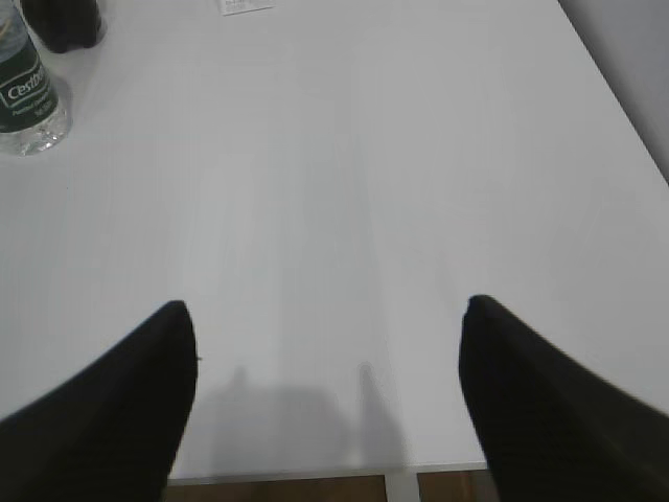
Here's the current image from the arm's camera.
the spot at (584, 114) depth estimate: 422 millimeters
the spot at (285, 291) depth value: 326 millimeters
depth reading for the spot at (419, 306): 323 millimeters
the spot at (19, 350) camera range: 300 millimeters
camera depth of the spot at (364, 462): 272 millimeters
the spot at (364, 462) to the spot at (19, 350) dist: 207 millimeters
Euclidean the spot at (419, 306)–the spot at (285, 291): 85 millimeters
